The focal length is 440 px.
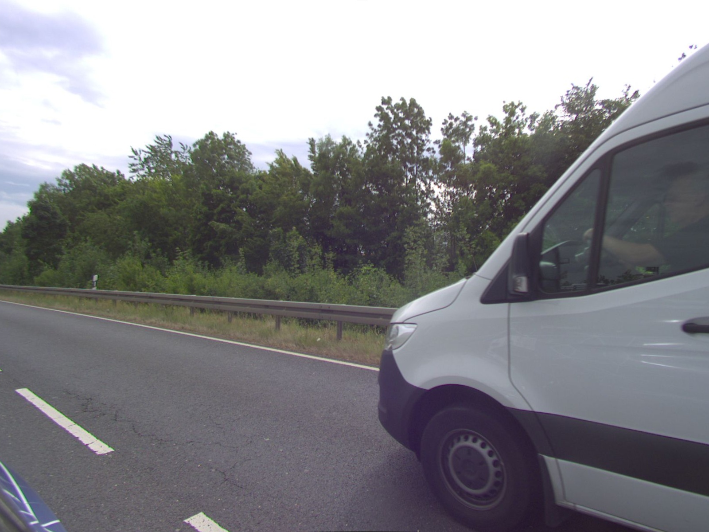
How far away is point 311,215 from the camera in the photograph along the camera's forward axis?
22971 mm

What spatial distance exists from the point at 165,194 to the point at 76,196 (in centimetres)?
2010

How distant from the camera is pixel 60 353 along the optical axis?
26.9 ft

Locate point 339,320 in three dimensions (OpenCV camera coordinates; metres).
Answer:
(-0.29, 0.98, 8.19)

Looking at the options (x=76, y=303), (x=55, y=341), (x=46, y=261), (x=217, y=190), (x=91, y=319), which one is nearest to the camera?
(x=55, y=341)

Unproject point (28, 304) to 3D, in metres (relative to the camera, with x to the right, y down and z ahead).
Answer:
(-15.66, 1.80, 21.50)

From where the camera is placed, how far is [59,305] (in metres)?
19.0

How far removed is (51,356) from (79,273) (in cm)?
2042

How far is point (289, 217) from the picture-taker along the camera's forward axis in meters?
24.4

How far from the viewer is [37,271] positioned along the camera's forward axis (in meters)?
31.2

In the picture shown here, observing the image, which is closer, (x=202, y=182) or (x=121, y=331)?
(x=121, y=331)

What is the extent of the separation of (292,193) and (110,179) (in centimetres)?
2897

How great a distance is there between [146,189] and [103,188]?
11.1 meters

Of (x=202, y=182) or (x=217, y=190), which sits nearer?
(x=217, y=190)

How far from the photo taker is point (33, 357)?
7.77 m

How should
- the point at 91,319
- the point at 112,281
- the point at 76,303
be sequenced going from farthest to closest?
the point at 112,281
the point at 76,303
the point at 91,319

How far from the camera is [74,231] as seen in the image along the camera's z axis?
1592 inches

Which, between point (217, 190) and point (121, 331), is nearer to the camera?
point (121, 331)

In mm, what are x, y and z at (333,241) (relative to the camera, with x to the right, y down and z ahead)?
(-1189, -1272, 24182)

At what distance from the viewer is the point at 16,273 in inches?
1362

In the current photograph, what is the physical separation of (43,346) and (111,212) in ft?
105

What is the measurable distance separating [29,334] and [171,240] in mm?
20581

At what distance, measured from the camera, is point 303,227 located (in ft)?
76.5
